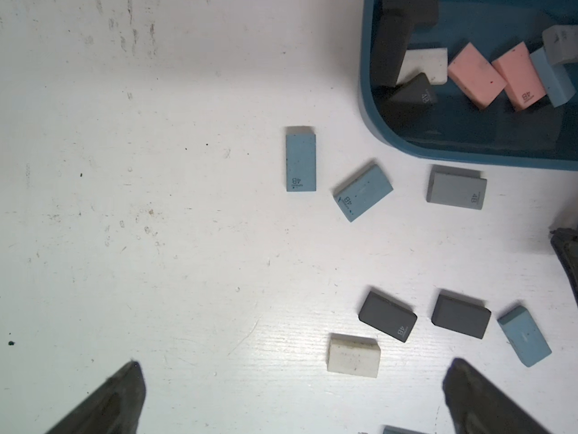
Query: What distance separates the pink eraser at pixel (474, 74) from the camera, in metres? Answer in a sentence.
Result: The pink eraser at pixel (474, 74) appears at a camera distance of 0.242 m.
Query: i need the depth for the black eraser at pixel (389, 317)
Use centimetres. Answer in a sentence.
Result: From the lens, the black eraser at pixel (389, 317) is about 26.3 cm away.
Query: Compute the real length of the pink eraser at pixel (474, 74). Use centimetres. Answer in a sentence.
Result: The span of the pink eraser at pixel (474, 74) along its longest direction is 4.4 cm.
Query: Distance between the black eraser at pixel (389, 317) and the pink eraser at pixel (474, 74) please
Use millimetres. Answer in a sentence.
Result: From the black eraser at pixel (389, 317) to the pink eraser at pixel (474, 74) it is 199 mm.
